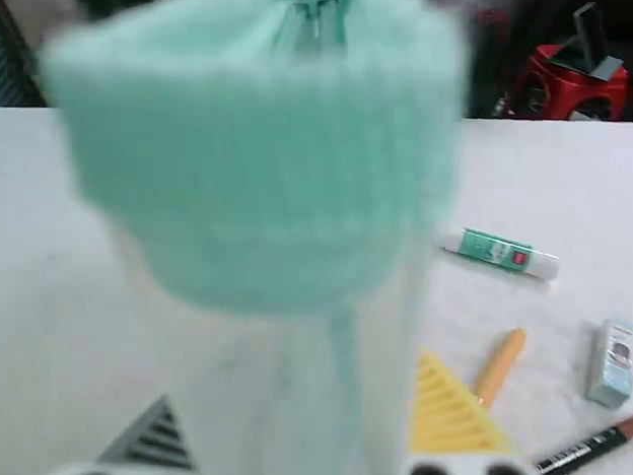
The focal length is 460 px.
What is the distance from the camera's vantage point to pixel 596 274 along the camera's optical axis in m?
0.320

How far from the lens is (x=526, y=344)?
277mm

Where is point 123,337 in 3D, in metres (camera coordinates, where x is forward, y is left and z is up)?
(0.272, 0.114, -0.059)

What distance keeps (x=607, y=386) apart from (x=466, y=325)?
0.258 ft

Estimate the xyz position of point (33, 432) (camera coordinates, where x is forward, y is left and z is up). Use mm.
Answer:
(229, 142, -98)

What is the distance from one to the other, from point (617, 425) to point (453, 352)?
88mm

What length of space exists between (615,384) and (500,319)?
68 mm

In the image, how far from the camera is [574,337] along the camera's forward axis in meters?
0.281

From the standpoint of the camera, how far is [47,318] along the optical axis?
11.01 inches

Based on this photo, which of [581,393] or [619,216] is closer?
[581,393]

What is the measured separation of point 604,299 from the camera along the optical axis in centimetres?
30.3

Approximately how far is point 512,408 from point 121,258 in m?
0.263

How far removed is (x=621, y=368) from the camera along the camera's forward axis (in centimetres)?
25.7

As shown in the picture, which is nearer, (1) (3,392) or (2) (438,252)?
(1) (3,392)

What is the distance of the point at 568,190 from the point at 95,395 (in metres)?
0.381

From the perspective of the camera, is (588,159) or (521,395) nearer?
(521,395)

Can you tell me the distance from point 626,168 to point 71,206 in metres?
0.472

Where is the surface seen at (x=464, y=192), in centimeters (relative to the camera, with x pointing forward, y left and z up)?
(38.2, -12.3, 3.7)

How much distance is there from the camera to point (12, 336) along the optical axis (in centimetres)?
26.9

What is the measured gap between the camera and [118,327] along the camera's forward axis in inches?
10.89

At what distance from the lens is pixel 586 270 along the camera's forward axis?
322mm
